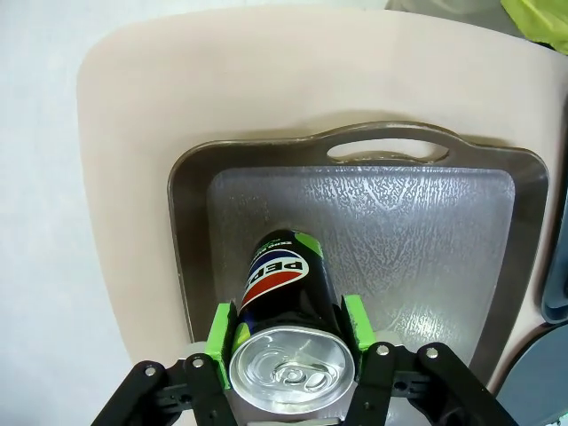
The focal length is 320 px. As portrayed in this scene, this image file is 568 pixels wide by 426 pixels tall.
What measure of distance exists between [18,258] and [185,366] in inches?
10.83

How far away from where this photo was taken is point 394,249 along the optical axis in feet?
0.76

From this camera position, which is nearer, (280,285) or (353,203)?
(280,285)

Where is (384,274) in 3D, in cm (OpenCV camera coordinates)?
(7.8, 4.5, 23.8)

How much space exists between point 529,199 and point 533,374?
270 millimetres

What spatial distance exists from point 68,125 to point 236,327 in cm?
20.5

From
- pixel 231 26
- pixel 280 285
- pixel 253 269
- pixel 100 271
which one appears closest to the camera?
pixel 280 285

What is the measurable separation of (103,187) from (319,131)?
0.17 m

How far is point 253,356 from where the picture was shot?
0.359 ft

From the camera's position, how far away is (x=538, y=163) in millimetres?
189

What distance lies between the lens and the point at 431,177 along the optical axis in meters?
0.22

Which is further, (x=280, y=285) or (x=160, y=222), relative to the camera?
(x=160, y=222)

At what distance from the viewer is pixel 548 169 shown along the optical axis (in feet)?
0.70

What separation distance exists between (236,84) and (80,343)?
0.29 meters

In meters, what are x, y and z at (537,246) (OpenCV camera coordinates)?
(0.210, 0.024, 0.206)

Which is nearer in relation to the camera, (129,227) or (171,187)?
(171,187)

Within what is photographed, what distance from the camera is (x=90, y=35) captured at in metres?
0.19

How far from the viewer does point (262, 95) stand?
0.20 meters

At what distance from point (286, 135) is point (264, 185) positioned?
0.04 metres

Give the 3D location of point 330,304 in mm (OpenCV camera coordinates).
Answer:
(20, 37, 132)

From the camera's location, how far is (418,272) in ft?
0.78

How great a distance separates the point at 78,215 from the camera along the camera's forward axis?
0.23 m

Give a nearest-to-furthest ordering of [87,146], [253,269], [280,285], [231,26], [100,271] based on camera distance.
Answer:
[280,285] → [253,269] → [231,26] → [87,146] → [100,271]
